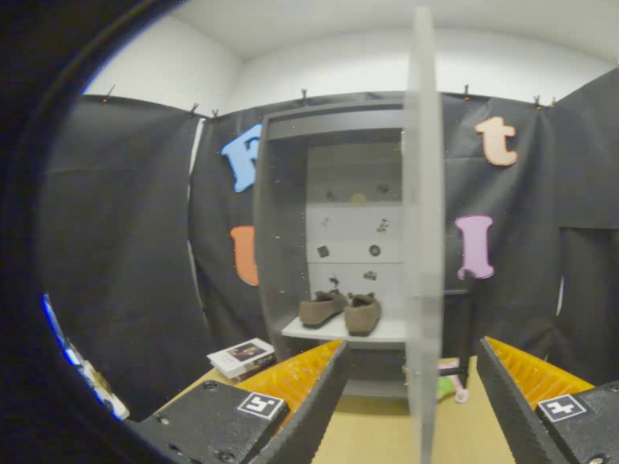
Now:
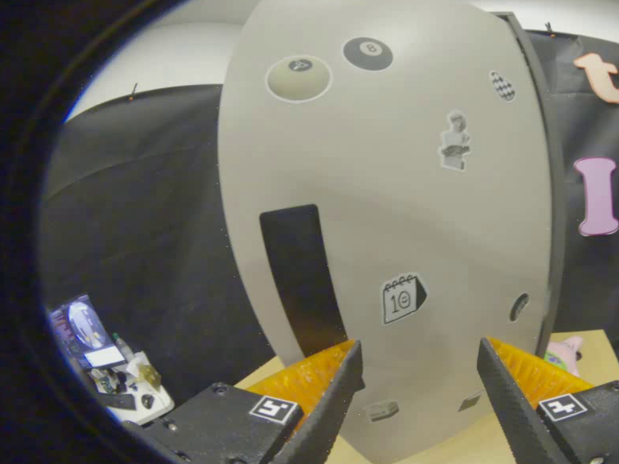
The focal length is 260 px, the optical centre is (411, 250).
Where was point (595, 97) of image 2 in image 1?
[485, 161]
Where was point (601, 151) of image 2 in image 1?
[482, 209]
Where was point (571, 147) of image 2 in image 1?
[455, 207]
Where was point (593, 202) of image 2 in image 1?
[470, 252]
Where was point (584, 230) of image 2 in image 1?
[462, 275]
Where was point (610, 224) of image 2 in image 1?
[485, 270]
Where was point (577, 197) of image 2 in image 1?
[457, 248]
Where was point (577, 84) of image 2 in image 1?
[472, 149]
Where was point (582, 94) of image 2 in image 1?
[473, 158]
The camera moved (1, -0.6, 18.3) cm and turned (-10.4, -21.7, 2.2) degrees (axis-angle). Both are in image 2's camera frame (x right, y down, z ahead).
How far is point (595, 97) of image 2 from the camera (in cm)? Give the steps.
Same point in image 1: (485, 161)
Lens distortion: too large to triangulate
Depth: about 57.9 cm
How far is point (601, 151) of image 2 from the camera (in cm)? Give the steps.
Same point in image 1: (482, 209)
Lens distortion: too large to triangulate
Depth: about 64.9 cm
